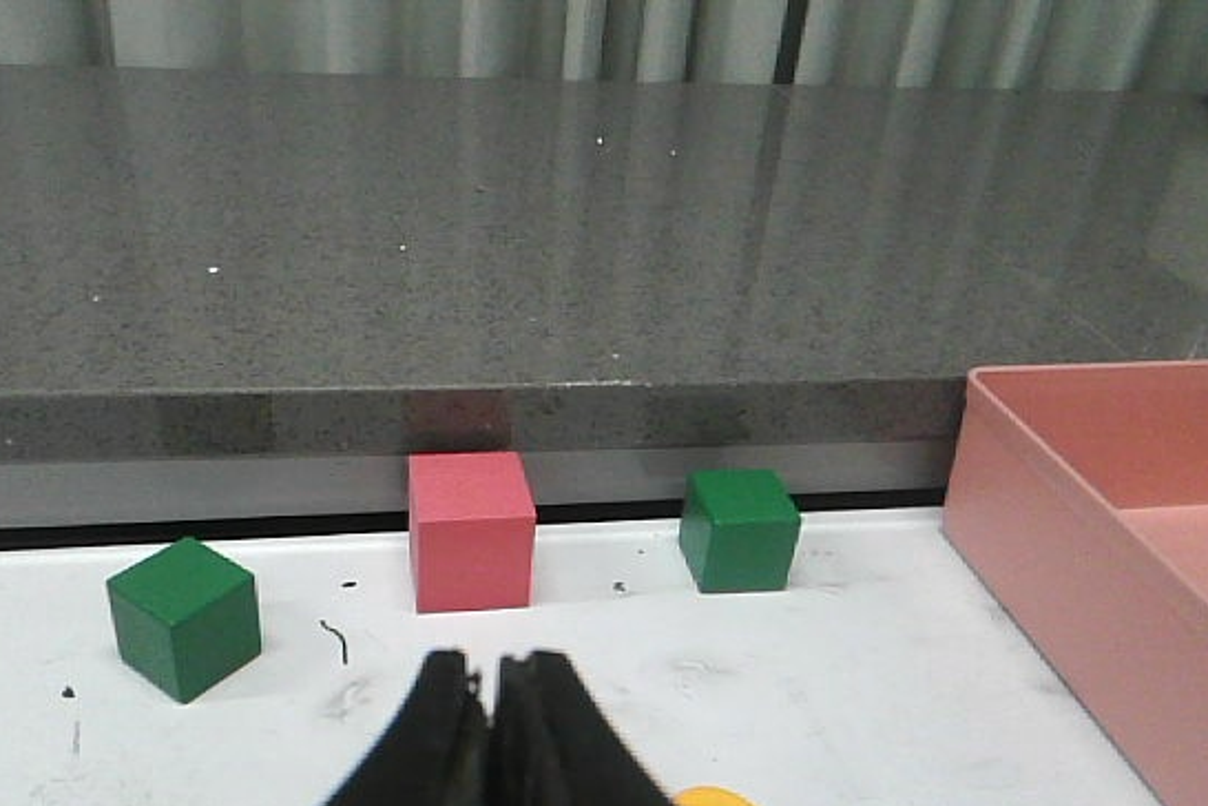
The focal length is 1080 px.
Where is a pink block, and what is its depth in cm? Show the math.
Position in the image: (470, 499)
Opposite edges: (470, 455), (474, 610)
Size in the image = sqrt((474 - 470)^2 + (610 - 455)^2) = 155 px
Actual size ≈ 8.1 cm
Depth = focal length * actual size / size in the image = 1080 * 8.1 / 155 = 56.4 cm
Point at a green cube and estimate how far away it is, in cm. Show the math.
Position in the image: (184, 603)
Opposite edges: (122, 658), (249, 574)
Size in the image = sqrt((249 - 122)^2 + (658 - 574)^2) = 152 px
Actual size ≈ 7.4 cm
Depth = focal length * actual size / size in the image = 1080 * 7.4 / 152 = 52.6 cm
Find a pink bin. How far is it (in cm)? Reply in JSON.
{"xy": [1078, 510], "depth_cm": 51.2}
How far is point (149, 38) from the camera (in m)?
1.054
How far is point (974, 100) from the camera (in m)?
1.150
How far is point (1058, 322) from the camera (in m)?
0.684
